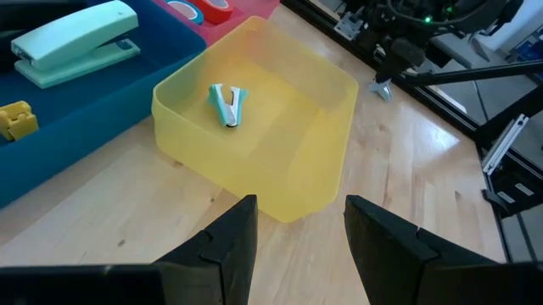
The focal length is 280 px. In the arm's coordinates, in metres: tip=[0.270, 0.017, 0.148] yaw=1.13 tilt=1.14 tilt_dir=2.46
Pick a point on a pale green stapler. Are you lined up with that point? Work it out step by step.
Pale green stapler: pixel (74, 41)
Spot straight below the gripper: (196, 299)
Error right in the image ~ -0.165 m
Error up in the image ~ 0.193 m
Image right, in the arm's axes = (cos(yaw), sin(yaw)) = (cos(1.13), sin(1.13)) = (0.427, 0.904)
Image up, in the arm's axes = (-sin(yaw), cos(yaw)) = (-0.904, 0.427)
Move = error right * image right + error up * image up = -0.165 * (0.427, 0.904) + 0.193 * (-0.904, 0.427) = (-0.245, -0.067) m
Target = tip + move = (0.270, 0.017) + (-0.245, -0.067) = (0.025, -0.050) m
Distance to move = sqrt((-0.245)**2 + (-0.067)**2) = 0.254 m
Lined up (within 0.02 m)? 0.254 >= 0.02, so no
